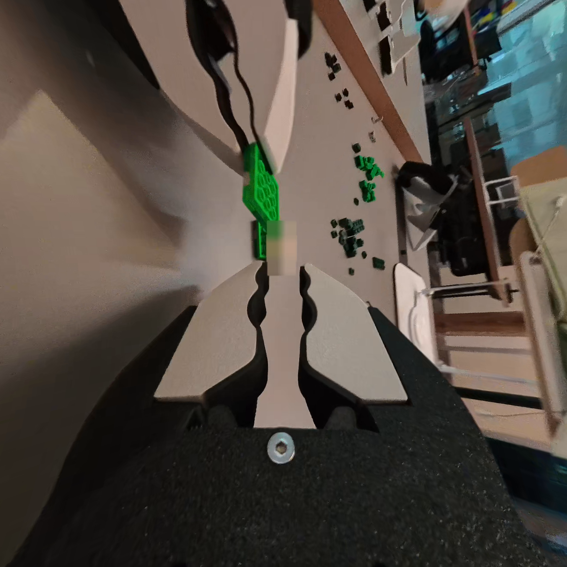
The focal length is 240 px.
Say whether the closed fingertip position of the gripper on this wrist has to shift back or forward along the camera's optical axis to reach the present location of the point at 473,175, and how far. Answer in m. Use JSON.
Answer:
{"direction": "forward", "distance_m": 1.344}

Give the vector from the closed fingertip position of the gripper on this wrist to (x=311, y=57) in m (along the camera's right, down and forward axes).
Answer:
(0.036, -0.277, 0.158)

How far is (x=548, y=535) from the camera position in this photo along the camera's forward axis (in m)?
2.246

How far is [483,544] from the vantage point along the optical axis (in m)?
0.038

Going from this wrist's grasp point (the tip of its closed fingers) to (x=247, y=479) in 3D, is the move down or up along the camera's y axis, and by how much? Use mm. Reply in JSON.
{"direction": "down", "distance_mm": 47}

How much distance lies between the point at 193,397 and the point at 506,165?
4965mm

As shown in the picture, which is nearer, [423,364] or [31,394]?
[423,364]

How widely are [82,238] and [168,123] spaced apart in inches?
3.70

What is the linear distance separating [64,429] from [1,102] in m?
0.143

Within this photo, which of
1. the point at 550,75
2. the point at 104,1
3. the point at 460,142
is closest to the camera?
the point at 104,1

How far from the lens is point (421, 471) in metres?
0.046

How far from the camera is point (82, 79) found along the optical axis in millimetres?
124

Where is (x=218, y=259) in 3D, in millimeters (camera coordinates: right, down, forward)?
(-46, -17, 169)

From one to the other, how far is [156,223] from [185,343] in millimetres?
95

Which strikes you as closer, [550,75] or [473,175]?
[473,175]

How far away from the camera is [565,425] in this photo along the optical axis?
10.48 inches

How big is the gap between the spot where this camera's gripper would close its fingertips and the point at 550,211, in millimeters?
396

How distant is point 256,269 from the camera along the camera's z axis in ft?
0.382

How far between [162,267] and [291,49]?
121 millimetres

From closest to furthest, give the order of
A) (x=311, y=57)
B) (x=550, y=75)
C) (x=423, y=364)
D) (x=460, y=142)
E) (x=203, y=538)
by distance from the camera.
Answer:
1. (x=203, y=538)
2. (x=423, y=364)
3. (x=311, y=57)
4. (x=460, y=142)
5. (x=550, y=75)

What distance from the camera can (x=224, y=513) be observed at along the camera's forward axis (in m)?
0.041

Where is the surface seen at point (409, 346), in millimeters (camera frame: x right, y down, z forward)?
(41, 21, 78)

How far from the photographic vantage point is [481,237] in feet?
4.786

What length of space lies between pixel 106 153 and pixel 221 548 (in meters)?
0.167

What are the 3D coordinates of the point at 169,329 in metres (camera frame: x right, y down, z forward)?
(-0.040, 0.016, 0.083)

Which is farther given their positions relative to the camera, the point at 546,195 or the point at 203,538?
the point at 546,195

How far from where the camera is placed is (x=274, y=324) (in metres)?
0.197
